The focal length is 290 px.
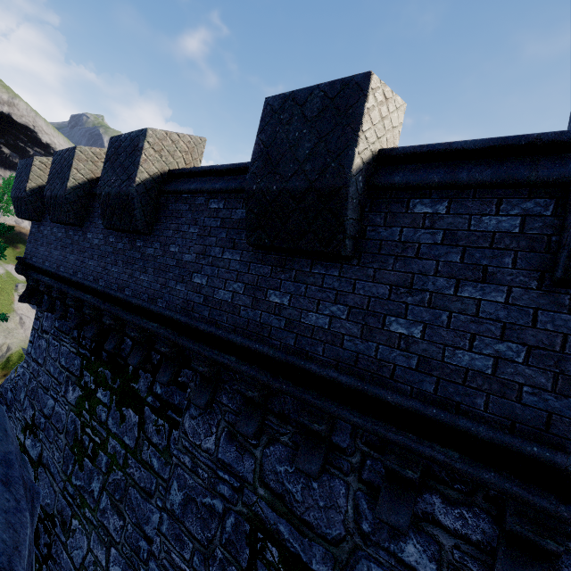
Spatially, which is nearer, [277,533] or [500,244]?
[500,244]

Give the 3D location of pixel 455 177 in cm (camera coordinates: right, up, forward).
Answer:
(156, 98, 262)

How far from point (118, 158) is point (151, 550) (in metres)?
6.99

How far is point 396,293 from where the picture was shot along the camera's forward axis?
284cm

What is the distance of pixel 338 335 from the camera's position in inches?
122

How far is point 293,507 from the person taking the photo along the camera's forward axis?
363 cm

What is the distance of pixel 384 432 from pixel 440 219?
212 centimetres

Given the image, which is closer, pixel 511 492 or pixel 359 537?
pixel 511 492

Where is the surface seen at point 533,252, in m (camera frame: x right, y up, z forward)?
(2.01, 0.27, 2.32)

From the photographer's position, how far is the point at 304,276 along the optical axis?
3.44 m

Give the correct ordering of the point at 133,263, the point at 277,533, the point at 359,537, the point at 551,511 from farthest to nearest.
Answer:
the point at 133,263 → the point at 277,533 → the point at 359,537 → the point at 551,511

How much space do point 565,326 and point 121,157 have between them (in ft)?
21.6

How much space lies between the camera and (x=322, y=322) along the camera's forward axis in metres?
3.23

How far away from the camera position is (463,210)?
8.61 ft

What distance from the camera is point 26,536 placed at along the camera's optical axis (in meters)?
1.81

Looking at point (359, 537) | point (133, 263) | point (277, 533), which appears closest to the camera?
point (359, 537)

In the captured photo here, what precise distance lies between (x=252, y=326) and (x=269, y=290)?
53 cm

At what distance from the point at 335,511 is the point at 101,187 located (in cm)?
656

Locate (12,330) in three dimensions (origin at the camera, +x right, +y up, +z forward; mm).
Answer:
(-37085, -6110, 38719)

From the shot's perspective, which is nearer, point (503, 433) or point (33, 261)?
point (503, 433)

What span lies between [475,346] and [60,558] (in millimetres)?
9593

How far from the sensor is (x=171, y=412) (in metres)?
5.10

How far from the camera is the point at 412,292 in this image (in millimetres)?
2762
